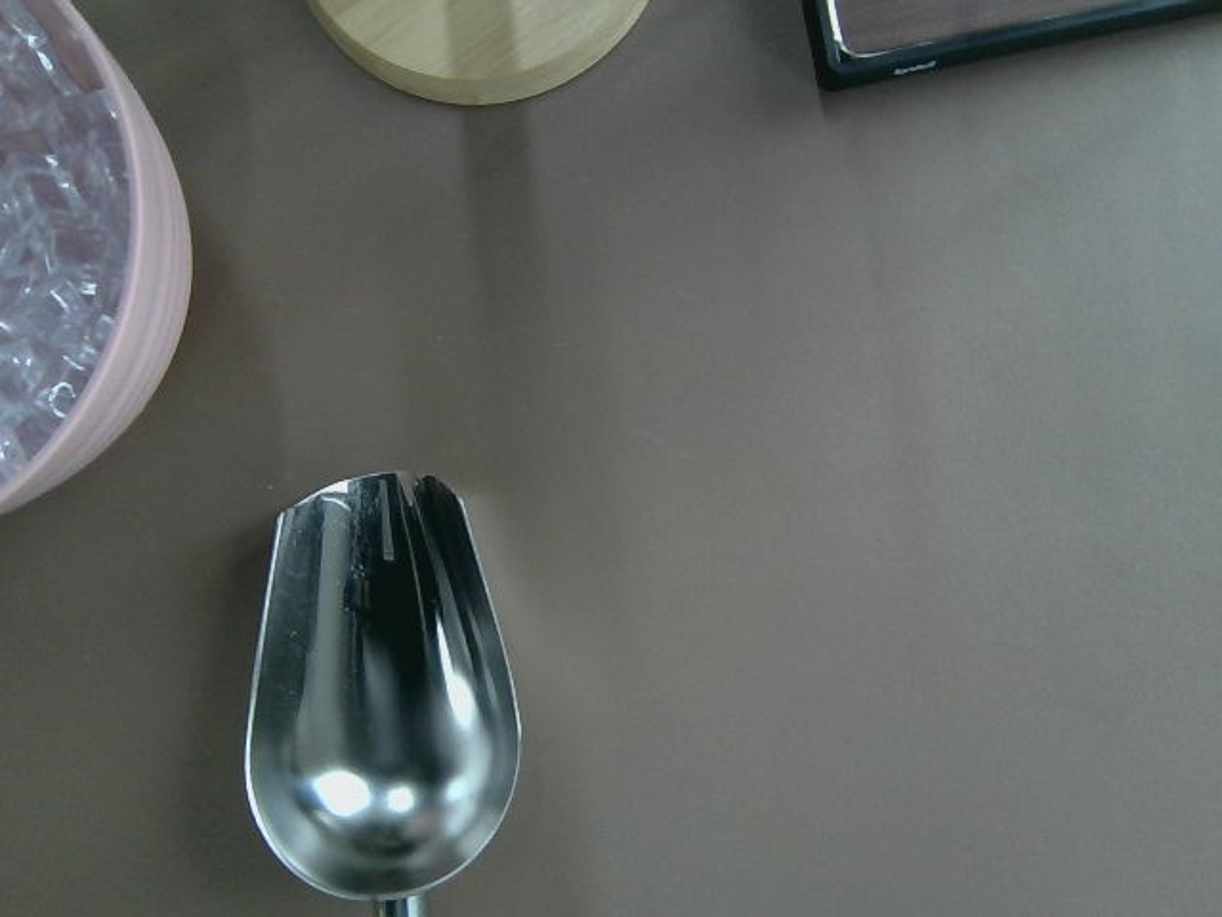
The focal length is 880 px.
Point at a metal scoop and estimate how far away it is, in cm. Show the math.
Location: (384, 730)
Edge pixels: (252, 695), (514, 695)
Size in the image = 514 − 252 = 262 px
True size ≈ 9.3 cm
Depth = focal length × true size ÷ size in the image = 880 × 9.3 ÷ 262 = 31.2 cm
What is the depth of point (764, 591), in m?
0.341
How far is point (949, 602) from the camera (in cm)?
33.8
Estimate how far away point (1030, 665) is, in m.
0.336
